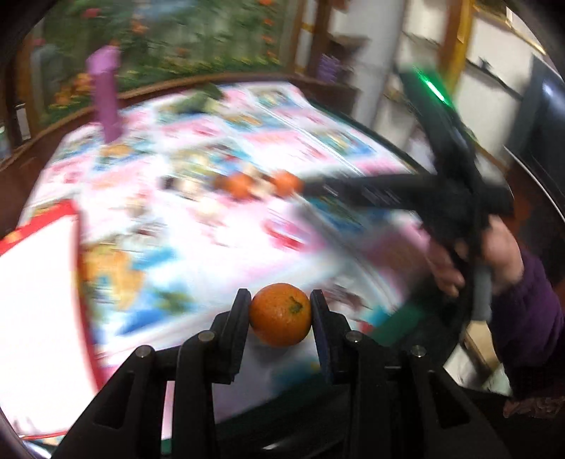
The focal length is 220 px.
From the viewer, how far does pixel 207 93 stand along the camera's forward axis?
0.423 metres

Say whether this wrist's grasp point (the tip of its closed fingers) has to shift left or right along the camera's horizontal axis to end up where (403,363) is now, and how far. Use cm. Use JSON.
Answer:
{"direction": "right", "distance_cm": 4.7}

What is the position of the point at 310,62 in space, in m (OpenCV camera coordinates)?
(0.230, -1.375, 1.274)

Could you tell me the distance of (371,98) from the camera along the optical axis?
1354 millimetres

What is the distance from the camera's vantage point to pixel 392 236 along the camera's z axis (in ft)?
0.805

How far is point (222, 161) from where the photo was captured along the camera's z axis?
0.305 meters

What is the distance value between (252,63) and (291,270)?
1510 mm

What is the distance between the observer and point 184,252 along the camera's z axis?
0.194 metres

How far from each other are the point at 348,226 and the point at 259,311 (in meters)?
0.172

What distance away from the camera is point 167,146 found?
32.6 cm

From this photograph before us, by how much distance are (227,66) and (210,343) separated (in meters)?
1.528

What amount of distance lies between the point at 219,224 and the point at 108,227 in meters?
0.139

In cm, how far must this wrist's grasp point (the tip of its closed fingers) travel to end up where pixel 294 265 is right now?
7.2

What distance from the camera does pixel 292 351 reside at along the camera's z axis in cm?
14.7

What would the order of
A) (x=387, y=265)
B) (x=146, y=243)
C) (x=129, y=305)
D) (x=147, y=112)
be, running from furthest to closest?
(x=147, y=112), (x=387, y=265), (x=146, y=243), (x=129, y=305)

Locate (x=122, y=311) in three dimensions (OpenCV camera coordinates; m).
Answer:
(-0.136, 0.062, 0.143)

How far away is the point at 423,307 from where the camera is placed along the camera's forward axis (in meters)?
0.182

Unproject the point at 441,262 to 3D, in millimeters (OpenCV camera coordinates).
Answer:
(130, 19, 141)

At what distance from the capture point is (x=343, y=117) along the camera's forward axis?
0.556 m

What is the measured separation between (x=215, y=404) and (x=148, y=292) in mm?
108

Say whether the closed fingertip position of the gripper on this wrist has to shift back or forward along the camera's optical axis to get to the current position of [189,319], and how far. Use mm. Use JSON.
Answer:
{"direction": "forward", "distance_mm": 23}

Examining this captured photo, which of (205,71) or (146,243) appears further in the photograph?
(205,71)

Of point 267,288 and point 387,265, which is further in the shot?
point 387,265

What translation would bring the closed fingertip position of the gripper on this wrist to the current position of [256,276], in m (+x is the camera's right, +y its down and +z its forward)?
(-0.021, -0.002, 0.057)

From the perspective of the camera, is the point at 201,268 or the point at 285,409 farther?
the point at 201,268

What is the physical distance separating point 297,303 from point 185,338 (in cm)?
9.7

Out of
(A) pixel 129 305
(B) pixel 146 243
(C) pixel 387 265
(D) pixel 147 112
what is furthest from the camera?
(D) pixel 147 112
